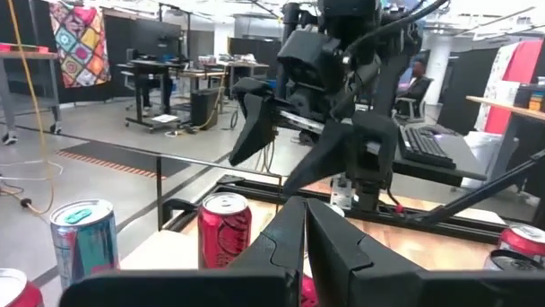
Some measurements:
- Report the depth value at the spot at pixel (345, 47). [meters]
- about 0.301 meters
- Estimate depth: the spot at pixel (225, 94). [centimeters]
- about 542.4 centimeters
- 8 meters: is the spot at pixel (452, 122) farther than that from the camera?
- no
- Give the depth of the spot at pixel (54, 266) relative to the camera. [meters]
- about 1.593 meters
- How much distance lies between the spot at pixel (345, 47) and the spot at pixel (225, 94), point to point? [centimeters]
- about 530.1 centimeters
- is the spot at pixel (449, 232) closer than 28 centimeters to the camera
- no
